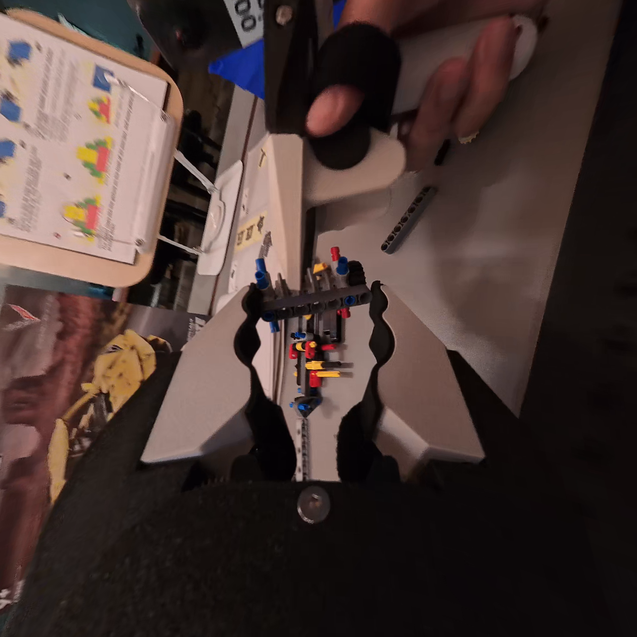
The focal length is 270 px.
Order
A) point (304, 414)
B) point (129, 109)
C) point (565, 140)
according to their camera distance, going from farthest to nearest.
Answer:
point (129, 109) → point (304, 414) → point (565, 140)

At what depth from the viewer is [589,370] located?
105mm

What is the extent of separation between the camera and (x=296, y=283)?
0.128 meters

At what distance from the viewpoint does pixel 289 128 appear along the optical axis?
0.353 feet

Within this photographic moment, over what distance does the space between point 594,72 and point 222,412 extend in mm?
230

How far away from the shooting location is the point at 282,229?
121mm

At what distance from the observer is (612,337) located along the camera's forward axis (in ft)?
0.334

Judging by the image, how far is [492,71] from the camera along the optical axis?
11.8cm

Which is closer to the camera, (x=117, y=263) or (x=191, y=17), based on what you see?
(x=191, y=17)

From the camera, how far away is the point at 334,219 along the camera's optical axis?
16.0cm

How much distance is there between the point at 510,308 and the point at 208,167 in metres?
3.009

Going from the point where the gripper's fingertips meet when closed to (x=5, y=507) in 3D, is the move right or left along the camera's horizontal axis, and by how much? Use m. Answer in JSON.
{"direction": "left", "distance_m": 0.370}

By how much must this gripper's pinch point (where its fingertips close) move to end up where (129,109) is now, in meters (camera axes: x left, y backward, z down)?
(0.282, -0.246, -0.297)

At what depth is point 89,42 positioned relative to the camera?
0.380 metres

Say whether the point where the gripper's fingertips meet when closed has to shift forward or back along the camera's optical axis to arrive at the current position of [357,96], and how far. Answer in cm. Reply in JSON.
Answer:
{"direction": "back", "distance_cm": 4.6}

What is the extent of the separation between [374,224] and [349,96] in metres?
0.130

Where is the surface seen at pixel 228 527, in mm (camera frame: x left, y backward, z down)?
(16, -47, 36)

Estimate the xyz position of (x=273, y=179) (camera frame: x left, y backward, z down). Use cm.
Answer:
(1.9, -11.7, -6.1)

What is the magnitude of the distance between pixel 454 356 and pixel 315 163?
9.9cm

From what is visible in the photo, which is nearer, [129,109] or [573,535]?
[573,535]

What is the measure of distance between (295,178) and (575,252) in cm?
12.6

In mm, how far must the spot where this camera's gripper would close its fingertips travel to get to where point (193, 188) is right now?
2121

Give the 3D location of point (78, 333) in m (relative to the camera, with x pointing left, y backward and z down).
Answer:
(0.336, -0.373, 0.022)

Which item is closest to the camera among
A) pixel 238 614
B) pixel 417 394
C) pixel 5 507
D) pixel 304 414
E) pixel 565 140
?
pixel 238 614

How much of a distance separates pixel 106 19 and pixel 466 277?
5.014 meters

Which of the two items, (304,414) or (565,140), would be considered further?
(304,414)

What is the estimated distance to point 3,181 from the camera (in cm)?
37.1
